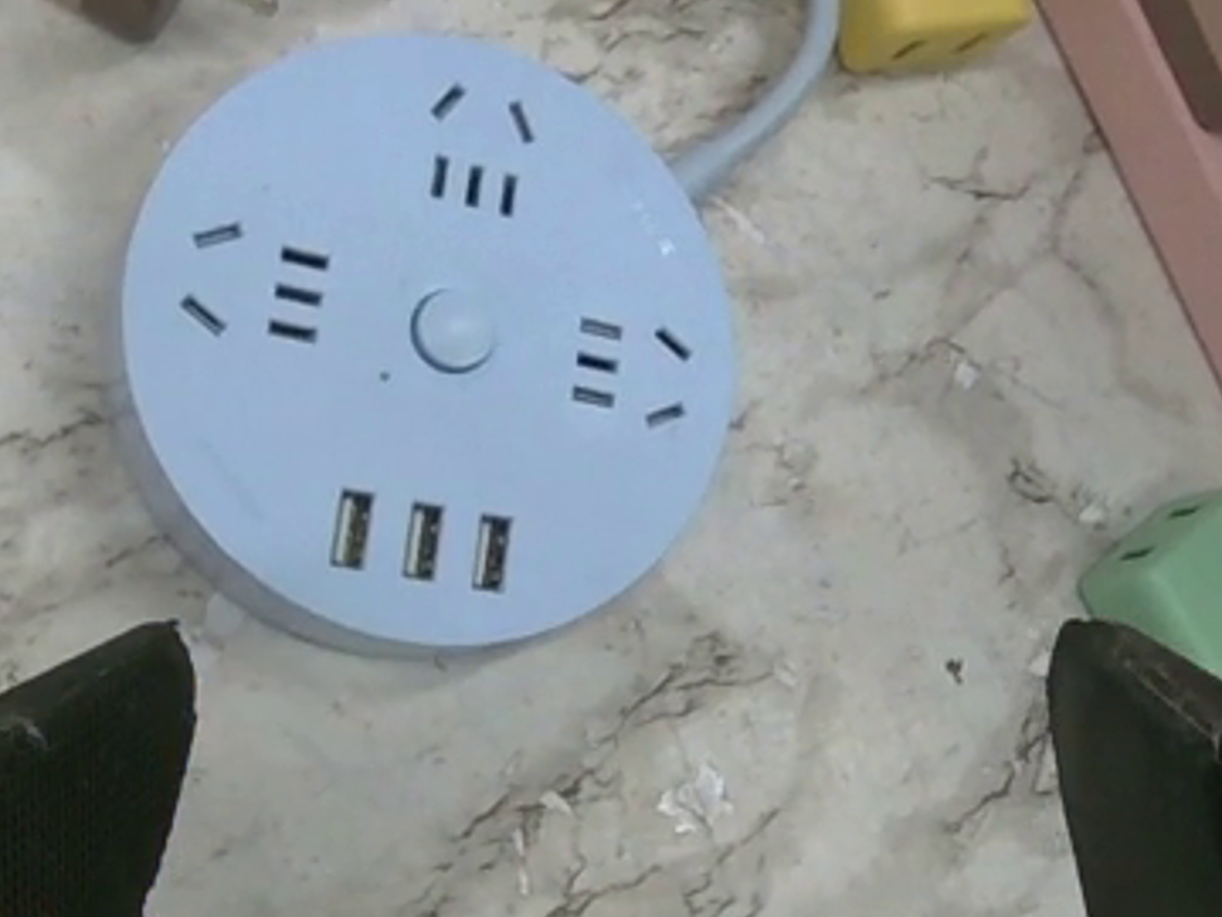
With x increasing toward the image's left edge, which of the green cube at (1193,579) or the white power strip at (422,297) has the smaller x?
the green cube
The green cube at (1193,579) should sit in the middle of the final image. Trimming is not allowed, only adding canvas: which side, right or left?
right
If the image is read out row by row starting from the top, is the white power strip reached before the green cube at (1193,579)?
yes
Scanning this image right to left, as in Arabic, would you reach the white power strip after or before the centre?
after
